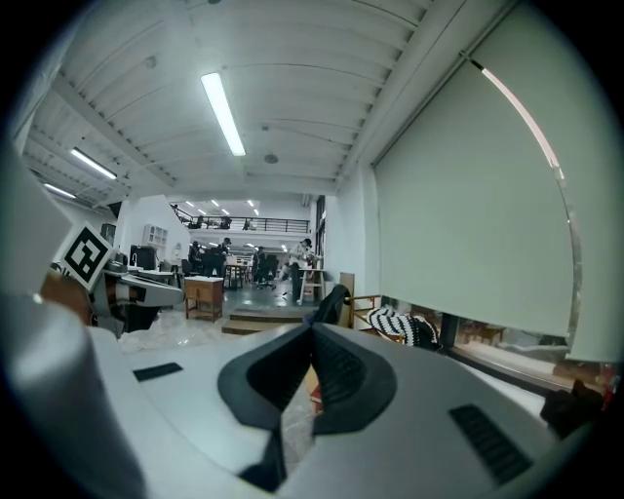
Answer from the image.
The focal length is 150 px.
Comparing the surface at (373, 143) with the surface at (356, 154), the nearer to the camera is the surface at (373, 143).
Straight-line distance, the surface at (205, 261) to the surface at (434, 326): 422 cm.
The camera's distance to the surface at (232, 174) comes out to 265 cm.
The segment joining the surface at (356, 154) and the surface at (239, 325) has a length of 318 cm.
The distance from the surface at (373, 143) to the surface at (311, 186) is 157 cm.
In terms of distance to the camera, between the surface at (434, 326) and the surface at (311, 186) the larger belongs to the surface at (311, 186).
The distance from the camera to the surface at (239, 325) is 204 cm.
